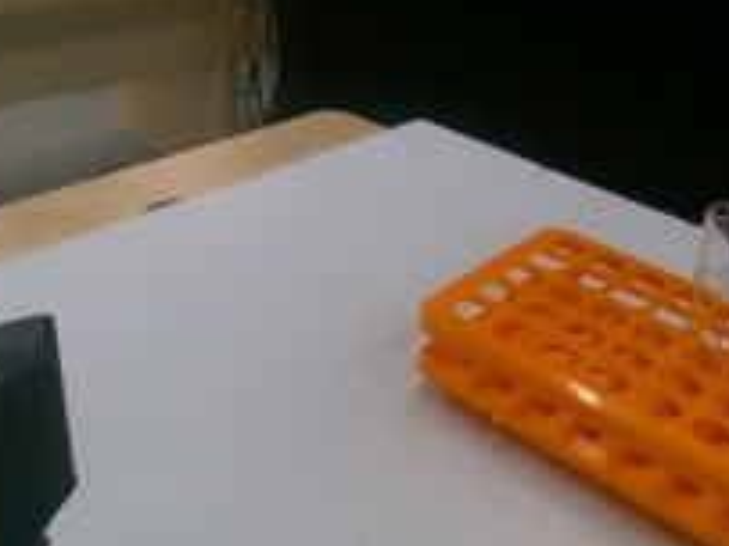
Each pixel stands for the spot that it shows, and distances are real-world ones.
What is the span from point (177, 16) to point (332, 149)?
1299 mm

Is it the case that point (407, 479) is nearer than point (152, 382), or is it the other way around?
point (407, 479)

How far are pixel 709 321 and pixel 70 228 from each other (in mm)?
392

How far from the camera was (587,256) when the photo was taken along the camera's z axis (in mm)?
400

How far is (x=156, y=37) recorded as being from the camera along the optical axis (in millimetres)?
1796

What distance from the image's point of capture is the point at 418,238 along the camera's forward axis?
1.656 ft

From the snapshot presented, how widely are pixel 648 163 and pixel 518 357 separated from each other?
986mm

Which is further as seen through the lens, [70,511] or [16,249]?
[16,249]

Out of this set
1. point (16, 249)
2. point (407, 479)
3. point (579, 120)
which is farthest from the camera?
point (579, 120)

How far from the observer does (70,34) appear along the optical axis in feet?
5.411

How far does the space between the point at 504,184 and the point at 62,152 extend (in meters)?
1.912

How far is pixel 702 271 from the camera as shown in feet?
1.021

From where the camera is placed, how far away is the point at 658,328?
1.147 ft

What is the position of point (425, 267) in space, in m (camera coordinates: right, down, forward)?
(0.037, -0.003, 0.473)

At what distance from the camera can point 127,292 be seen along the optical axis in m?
0.422

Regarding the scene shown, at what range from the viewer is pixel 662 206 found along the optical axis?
1.212 meters

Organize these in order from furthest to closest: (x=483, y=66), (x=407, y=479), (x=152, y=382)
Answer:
(x=483, y=66)
(x=152, y=382)
(x=407, y=479)

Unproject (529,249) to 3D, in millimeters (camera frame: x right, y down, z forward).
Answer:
(84, -11, 402)

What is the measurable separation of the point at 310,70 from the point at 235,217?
3.616 ft

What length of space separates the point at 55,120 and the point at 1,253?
2.120 metres

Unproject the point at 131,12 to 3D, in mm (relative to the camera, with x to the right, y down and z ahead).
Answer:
(-506, -562, 1729)

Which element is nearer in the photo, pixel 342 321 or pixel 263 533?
pixel 263 533

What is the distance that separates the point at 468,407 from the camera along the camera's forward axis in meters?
0.364
